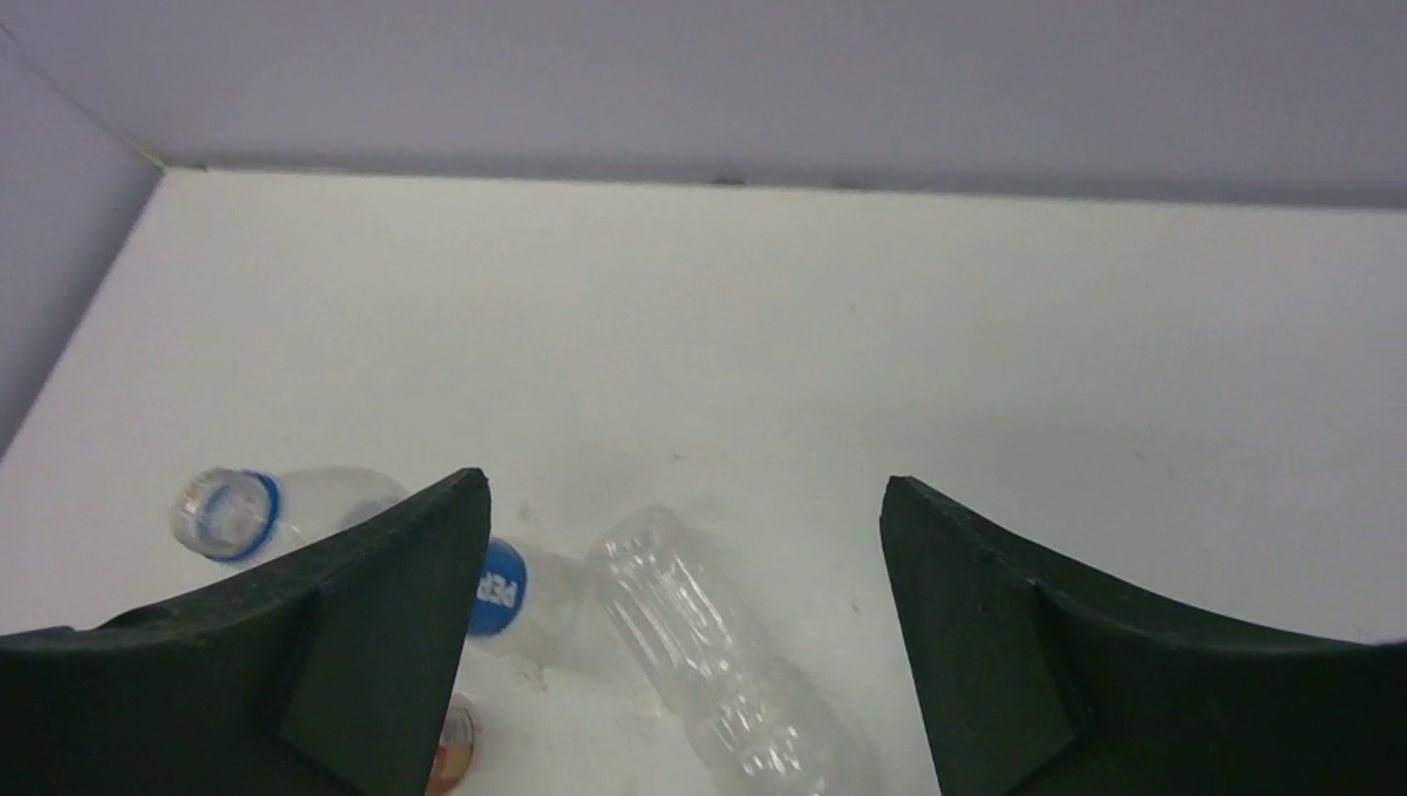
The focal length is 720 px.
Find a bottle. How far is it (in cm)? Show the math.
Position in the image: (774, 745)
Endpoints: (676, 713), (770, 642)
Size in pixels = √((770 - 676)² + (713 - 642)²) = 118 px
Actual size ≈ 6.4 cm
Depth = focal length × actual size / size in pixels = 720 × 6.4 / 118 = 39.1 cm
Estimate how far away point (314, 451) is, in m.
0.513
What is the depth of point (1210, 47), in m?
0.347
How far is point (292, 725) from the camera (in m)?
0.077
